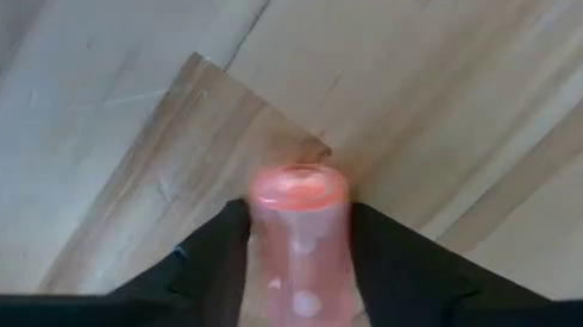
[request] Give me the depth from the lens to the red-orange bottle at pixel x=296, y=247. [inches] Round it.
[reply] 4 in, roughly.
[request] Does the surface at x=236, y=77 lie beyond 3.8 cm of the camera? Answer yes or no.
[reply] Yes
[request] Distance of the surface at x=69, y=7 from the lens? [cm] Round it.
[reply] I'd estimate 8 cm.
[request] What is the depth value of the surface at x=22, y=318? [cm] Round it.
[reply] Somewhere near 3 cm.
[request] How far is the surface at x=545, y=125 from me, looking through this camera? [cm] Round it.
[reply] I'd estimate 10 cm.
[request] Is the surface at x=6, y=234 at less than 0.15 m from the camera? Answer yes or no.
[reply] Yes
